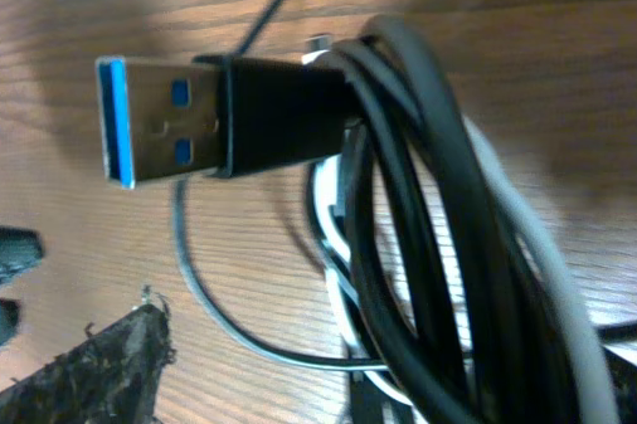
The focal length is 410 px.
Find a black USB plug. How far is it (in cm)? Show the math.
Location: (227, 116)
Opposite edges: (224, 57), (235, 175)
Apparent span = sqrt((235 - 224)**2 + (175 - 57)**2) = 119 px
Physical span ~ 2.3 cm
Depth = focal length * physical span / apparent span = 410 * 2.3 / 119 = 7.9 cm
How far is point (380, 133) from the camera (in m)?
0.086
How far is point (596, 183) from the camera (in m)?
0.124
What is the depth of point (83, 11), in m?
0.239
